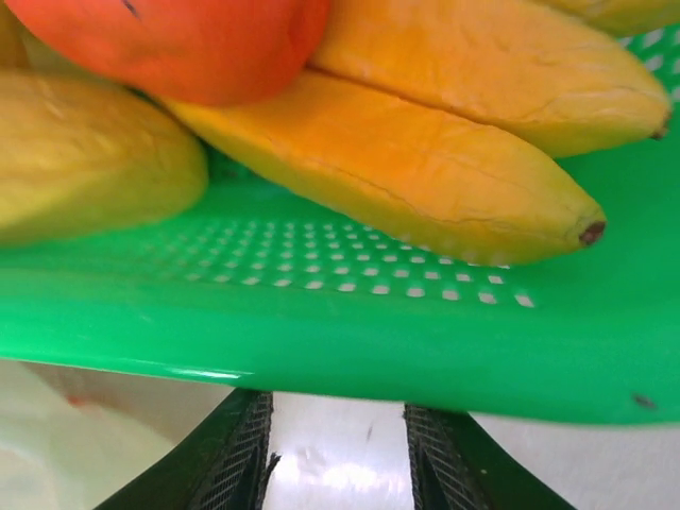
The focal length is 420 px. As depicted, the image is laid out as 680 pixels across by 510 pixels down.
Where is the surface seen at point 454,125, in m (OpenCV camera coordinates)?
(0.030, -0.032, 0.106)

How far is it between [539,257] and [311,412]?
11.9 cm

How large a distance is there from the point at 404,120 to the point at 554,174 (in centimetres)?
3.9

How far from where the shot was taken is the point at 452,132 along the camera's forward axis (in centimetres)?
10.6

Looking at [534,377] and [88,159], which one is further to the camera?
[88,159]

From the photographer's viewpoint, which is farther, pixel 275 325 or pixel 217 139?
pixel 217 139

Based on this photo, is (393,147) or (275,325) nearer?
(275,325)

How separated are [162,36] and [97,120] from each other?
0.123 feet

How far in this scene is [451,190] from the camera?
10.2cm

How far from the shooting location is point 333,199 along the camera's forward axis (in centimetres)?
11.7

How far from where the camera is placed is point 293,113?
114mm

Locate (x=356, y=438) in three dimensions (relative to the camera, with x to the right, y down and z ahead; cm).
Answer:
(0.8, 7.9, 17.7)

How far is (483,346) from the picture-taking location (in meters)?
0.08

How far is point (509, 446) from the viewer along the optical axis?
0.16 m

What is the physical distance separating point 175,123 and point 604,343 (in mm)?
127

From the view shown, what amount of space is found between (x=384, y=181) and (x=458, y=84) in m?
0.03

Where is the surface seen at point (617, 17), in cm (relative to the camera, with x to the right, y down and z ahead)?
(7.1, -5.9, 10.5)

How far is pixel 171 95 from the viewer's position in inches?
4.19

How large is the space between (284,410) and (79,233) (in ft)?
0.36

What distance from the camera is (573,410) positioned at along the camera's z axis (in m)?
0.08

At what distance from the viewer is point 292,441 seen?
0.18 metres
